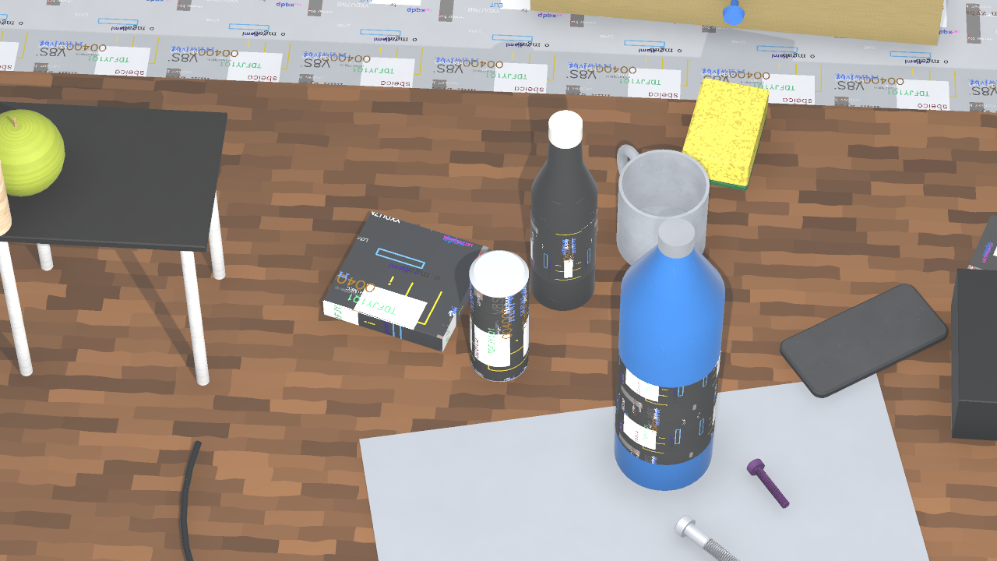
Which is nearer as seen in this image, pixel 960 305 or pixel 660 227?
pixel 660 227

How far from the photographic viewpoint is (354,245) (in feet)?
10.024

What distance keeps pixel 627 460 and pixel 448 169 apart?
395mm

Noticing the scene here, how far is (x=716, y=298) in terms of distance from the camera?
273.2 cm

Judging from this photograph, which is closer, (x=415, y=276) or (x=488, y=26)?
(x=415, y=276)

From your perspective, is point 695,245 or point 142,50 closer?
point 695,245

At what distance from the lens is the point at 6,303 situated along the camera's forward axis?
2.911 metres

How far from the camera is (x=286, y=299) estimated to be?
119.81 inches

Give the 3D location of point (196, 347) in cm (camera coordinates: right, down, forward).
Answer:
(-27.1, 6.0, 293.8)

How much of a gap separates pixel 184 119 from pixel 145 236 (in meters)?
0.135

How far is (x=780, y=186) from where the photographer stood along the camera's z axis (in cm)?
312.5

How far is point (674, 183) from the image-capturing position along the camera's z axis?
3077 mm

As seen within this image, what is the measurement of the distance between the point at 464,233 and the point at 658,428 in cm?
35.4

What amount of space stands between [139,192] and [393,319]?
29.0 centimetres

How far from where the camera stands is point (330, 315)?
119.25 inches

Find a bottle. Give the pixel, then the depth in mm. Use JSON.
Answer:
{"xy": [668, 362], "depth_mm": 2756}

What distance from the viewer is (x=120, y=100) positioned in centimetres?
319.6

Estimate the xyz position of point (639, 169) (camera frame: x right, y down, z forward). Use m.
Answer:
(0.132, -0.104, 3.054)
